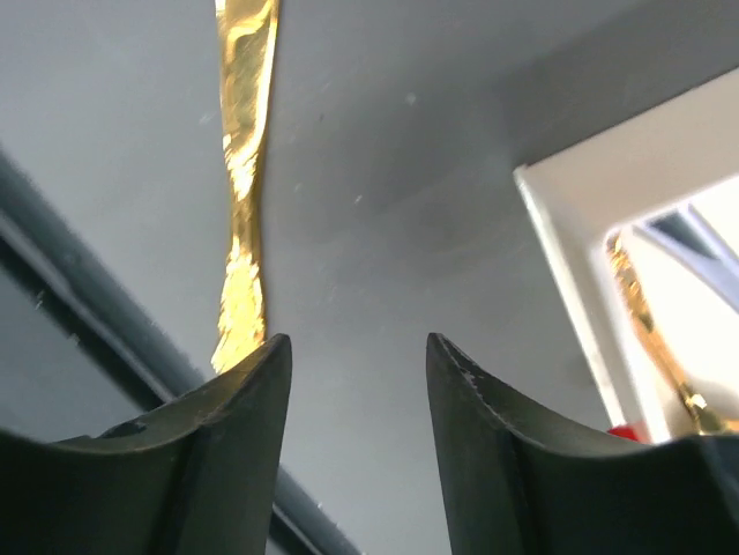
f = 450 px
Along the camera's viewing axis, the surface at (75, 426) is 9.0in out.
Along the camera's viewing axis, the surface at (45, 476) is 1.6in out.
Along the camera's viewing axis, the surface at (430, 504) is 9.6in out.
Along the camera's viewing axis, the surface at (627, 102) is 6.0in out.
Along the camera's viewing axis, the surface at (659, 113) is 5.7in out.
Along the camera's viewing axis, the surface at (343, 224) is 7.0in out.
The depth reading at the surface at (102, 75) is 6.2in.
